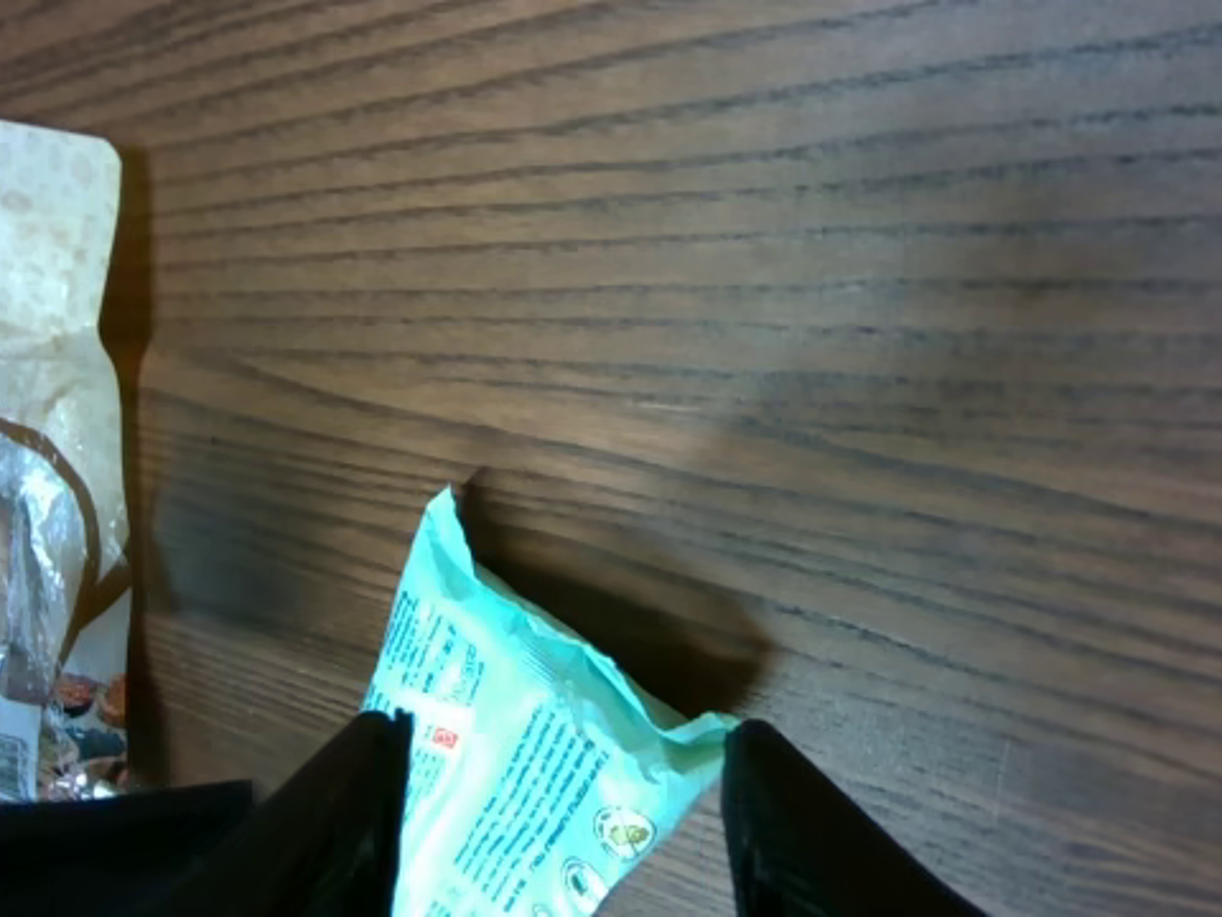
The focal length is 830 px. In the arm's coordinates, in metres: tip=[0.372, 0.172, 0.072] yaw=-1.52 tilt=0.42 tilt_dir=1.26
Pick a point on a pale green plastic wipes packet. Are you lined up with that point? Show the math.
Pale green plastic wipes packet: pixel (563, 767)
Where the gripper would land: (724, 528)
Error right in the picture ~ -0.023 m
Error up in the picture ~ -0.045 m
Picture right, in the arm's axes = (cos(yaw), sin(yaw)) = (cos(-1.52), sin(-1.52)) = (0.051, -0.999)
Picture up, in the arm's axes = (-sin(yaw), cos(yaw)) = (0.999, 0.051)
Move = error right * picture right + error up * picture up = -0.023 * (0.051, -0.999) + (-0.045) * (0.999, 0.051) = (-0.046, 0.021) m
New position = tip + move = (0.372, 0.172) + (-0.046, 0.021) = (0.326, 0.193) m
Length of the move = sqrt((-0.046)**2 + 0.021**2) = 0.051 m
Lined up (within 0.02 m)? 0.051 >= 0.02, so no
